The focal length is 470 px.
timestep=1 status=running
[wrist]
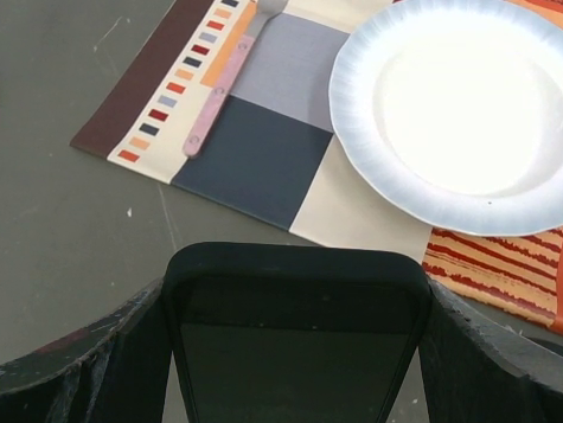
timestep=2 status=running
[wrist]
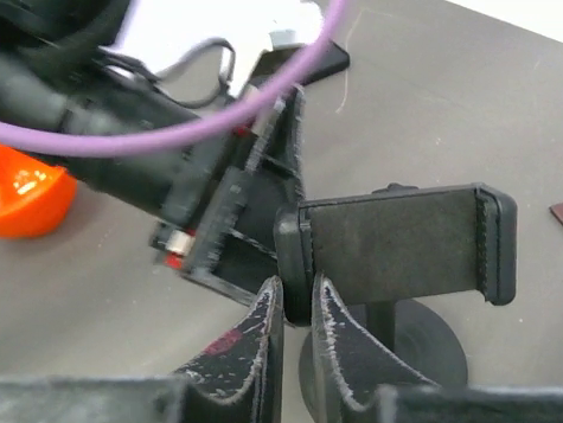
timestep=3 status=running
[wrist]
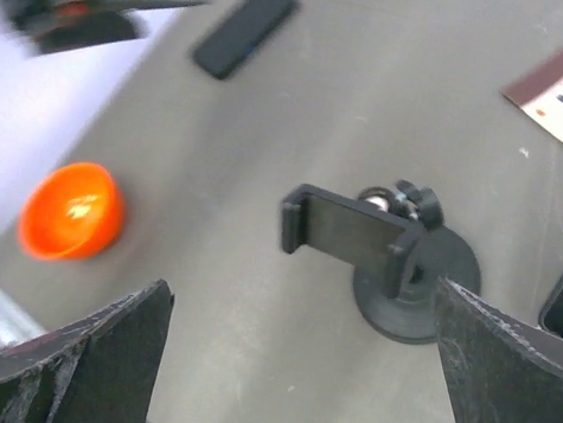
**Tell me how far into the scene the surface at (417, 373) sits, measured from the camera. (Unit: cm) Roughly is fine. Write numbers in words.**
thirty-eight centimetres

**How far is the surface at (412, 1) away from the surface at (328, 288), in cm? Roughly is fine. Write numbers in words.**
thirty-six centimetres

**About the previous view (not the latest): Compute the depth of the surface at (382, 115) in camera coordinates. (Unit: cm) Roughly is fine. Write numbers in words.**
forty-nine centimetres

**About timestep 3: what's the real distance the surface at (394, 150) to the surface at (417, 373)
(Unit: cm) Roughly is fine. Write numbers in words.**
twenty-two centimetres

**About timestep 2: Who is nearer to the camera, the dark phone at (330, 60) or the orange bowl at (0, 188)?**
the orange bowl

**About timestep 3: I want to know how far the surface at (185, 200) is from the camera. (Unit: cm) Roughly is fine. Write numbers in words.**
fifty-four centimetres

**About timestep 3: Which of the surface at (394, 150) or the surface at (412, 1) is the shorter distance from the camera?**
the surface at (394, 150)

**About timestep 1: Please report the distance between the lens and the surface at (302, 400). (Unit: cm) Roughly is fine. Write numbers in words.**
sixteen centimetres

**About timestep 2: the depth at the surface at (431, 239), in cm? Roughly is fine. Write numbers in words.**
fifteen centimetres

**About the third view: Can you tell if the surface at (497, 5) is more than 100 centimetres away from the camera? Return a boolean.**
false

